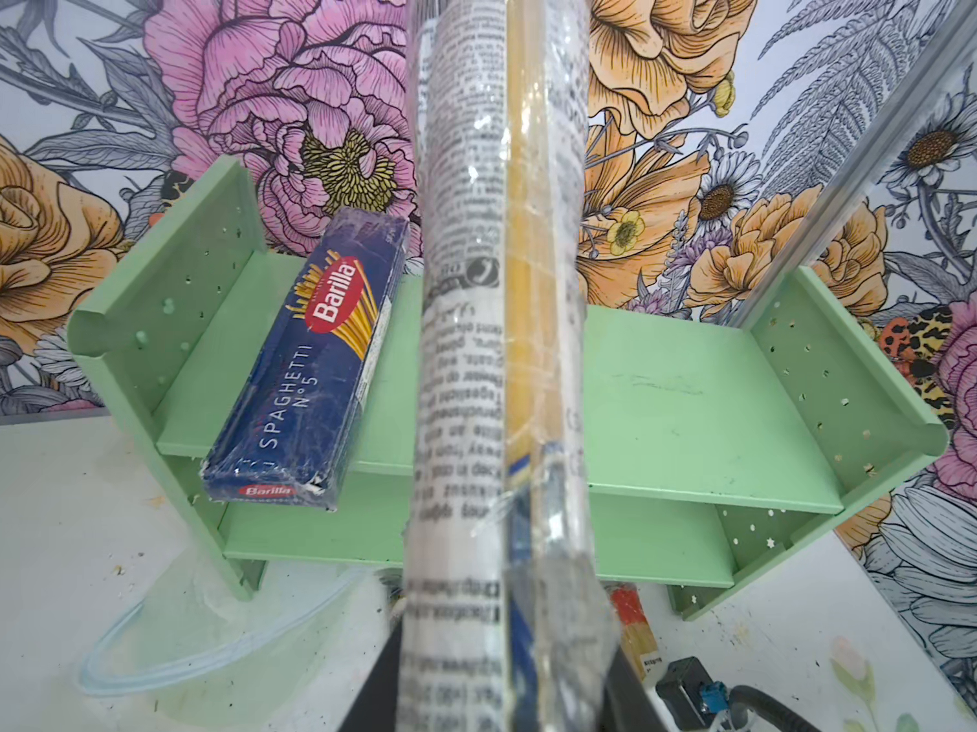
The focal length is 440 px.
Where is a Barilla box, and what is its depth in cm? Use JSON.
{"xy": [277, 459], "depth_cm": 22.8}
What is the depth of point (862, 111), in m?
0.600
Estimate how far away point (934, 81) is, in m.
0.565
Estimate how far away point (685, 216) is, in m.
0.641
